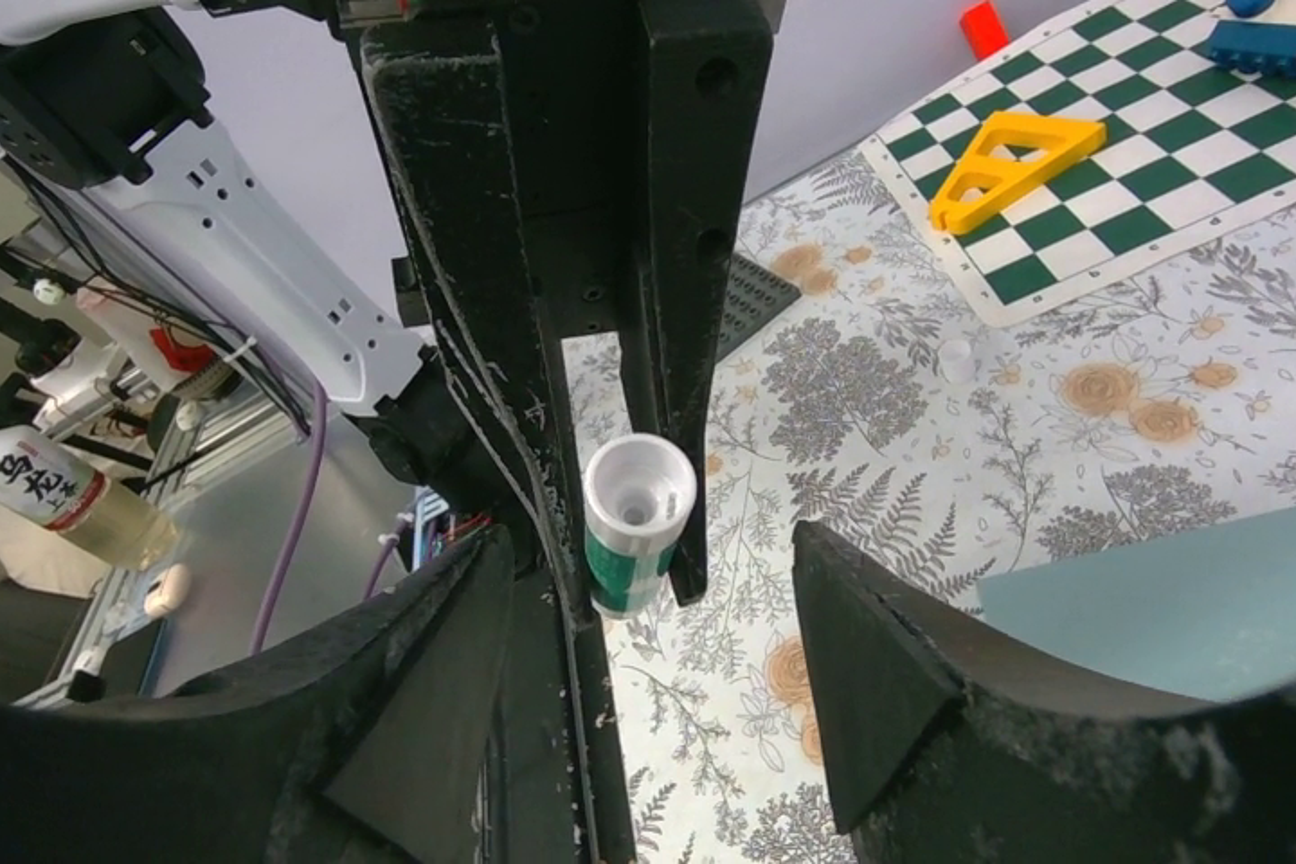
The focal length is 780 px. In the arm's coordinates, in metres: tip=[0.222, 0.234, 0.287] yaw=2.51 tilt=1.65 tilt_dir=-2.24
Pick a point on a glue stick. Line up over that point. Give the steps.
Glue stick: at (639, 476)
Going straight down, the gripper lands at: (651, 536)
Gap right in the image ≈ 0.005 m
Gap up in the image ≈ 0.004 m
Image right, in the arm's axes = (cos(yaw), sin(yaw)) = (cos(2.51), sin(2.51)) = (-0.807, 0.590)
Image up, in the arm's axes = (-sin(yaw), cos(yaw)) = (-0.590, -0.807)
Move = gap right × image right + gap up × image up = 0.005 × (-0.807, 0.590) + 0.004 × (-0.590, -0.807) = (-0.006, 0.000) m
New position = tip + move = (0.222, 0.234) + (-0.006, 0.000) = (0.216, 0.234) m
Distance to move = √((-0.006)² + 0.000²) = 0.006 m
Already lined up (within 0.02 m)? 0.006 < 0.02, so yes
